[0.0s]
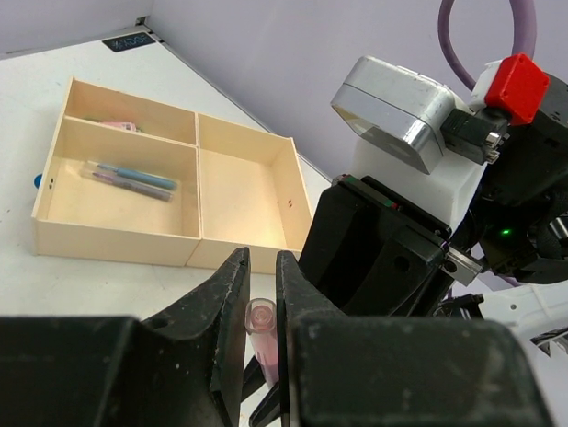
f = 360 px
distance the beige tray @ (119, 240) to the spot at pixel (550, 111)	378 mm.
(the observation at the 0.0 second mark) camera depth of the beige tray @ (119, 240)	383 mm.
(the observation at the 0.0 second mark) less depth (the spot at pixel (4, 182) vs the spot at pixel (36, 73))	The spot at pixel (4, 182).
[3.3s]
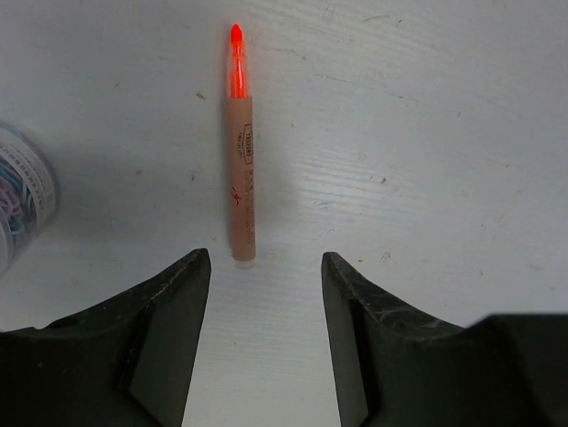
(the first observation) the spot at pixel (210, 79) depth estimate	779 mm.
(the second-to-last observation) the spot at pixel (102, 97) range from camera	480 mm.
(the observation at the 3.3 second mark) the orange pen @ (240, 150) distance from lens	153 mm.
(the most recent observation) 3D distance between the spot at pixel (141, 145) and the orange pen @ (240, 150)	42 mm.
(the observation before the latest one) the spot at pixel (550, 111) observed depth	172 mm.
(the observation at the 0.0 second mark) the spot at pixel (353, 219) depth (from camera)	167 mm.
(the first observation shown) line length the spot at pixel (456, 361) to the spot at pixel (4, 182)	509 mm.
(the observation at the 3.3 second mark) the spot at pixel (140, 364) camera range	75 mm.
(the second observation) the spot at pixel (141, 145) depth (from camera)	152 mm.
